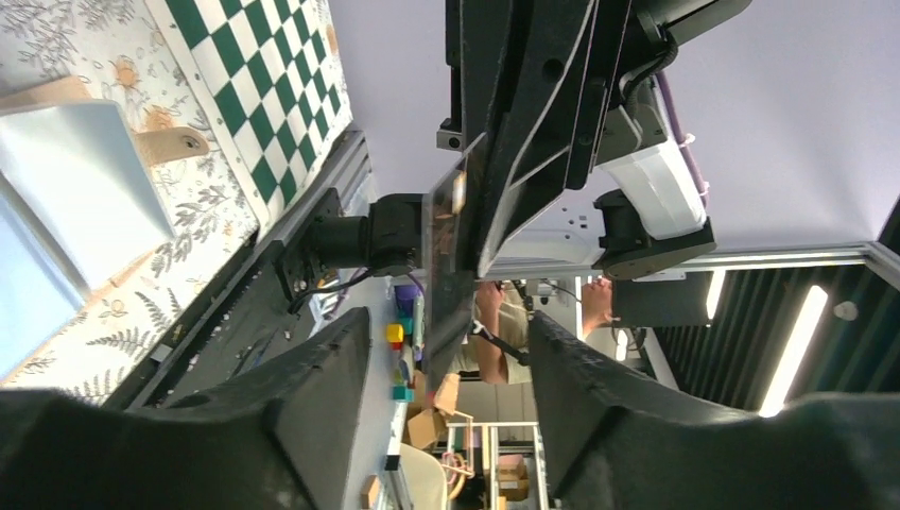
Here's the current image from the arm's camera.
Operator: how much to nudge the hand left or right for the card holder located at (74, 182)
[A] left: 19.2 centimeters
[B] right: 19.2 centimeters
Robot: [A]
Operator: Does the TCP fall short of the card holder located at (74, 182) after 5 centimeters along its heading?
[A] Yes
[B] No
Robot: [A]
